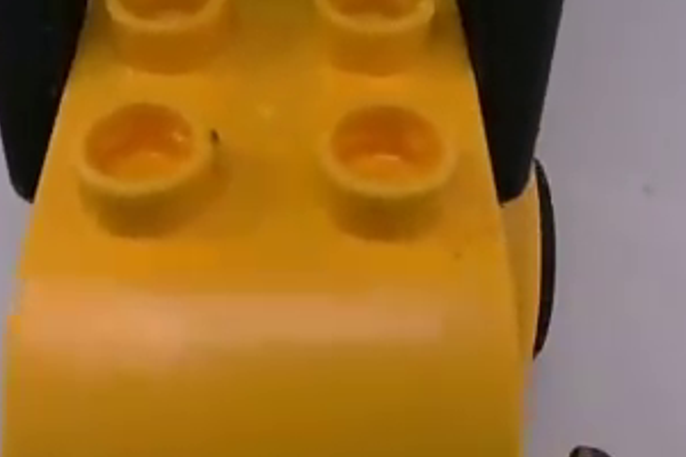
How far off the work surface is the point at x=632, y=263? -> It's 0 mm up.
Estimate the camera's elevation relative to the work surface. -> The camera is at 111 mm.
